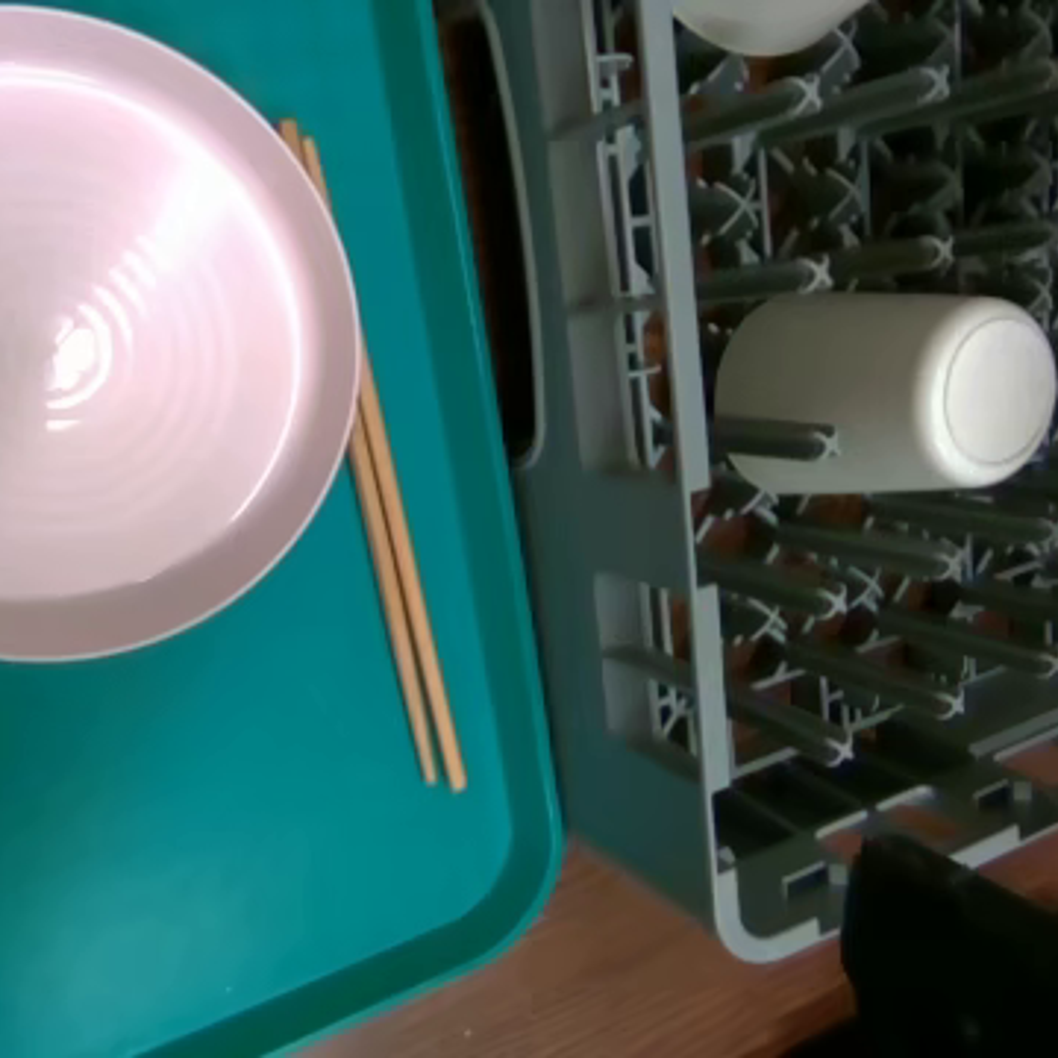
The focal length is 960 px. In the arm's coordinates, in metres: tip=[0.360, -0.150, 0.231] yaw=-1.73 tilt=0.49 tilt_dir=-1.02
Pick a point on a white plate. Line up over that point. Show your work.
White plate: pixel (22, 312)
Where the gripper would land: (124, 539)
Gap right in the picture ~ -0.029 m
Gap up in the picture ~ 0.070 m
Picture right, in the arm's axes = (cos(yaw), sin(yaw)) = (cos(-1.73), sin(-1.73)) = (-0.159, -0.987)
Picture up, in the arm's axes = (-sin(yaw), cos(yaw)) = (0.987, -0.159)
Move = gap right * picture right + gap up * picture up = -0.029 * (-0.159, -0.987) + 0.070 * (0.987, -0.159) = (0.074, 0.017) m
Goal = tip + move = (0.360, -0.150) + (0.074, 0.017) = (0.434, -0.133) m
Distance to move = sqrt(0.074**2 + 0.017**2) = 0.076 m
Lined up to begin with (within 0.02 m)? 0.076 >= 0.02, so no
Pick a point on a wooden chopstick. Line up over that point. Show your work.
Wooden chopstick: pixel (380, 498)
Where the gripper would land: (124, 539)
Gap right in the picture ~ 0.089 m
Gap up in the picture ~ 0.010 m
Picture right, in the arm's axes = (cos(yaw), sin(yaw)) = (cos(-1.73), sin(-1.73)) = (-0.159, -0.987)
Picture up, in the arm's axes = (-sin(yaw), cos(yaw)) = (0.987, -0.159)
Move = gap right * picture right + gap up * picture up = 0.089 * (-0.159, -0.987) + 0.010 * (0.987, -0.159) = (-0.004, -0.089) m
Goal = tip + move = (0.360, -0.150) + (-0.004, -0.089) = (0.356, -0.239) m
Distance to move = sqrt((-0.004)**2 + (-0.089)**2) = 0.089 m
Lined up to begin with (within 0.02 m)? 0.089 >= 0.02, so no
